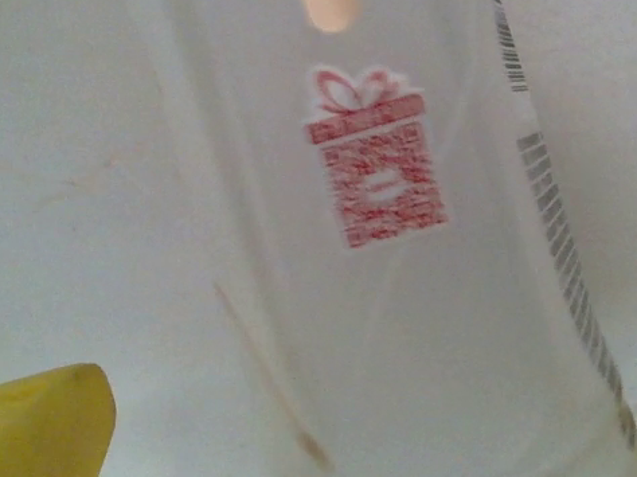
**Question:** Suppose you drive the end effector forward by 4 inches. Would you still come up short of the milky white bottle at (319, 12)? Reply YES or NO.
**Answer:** NO.

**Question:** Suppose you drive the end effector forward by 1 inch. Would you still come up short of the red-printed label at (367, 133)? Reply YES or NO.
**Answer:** YES.

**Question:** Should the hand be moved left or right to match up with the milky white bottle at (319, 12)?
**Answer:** Left.

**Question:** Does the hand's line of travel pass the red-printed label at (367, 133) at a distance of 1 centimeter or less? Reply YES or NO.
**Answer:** NO.

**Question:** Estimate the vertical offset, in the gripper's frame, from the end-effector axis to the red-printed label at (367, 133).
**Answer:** Up: 1.3 inches.

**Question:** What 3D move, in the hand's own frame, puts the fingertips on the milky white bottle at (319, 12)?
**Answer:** Left: 0.5 inches, then up: 2.2 inches, then forward: 2.4 inches.

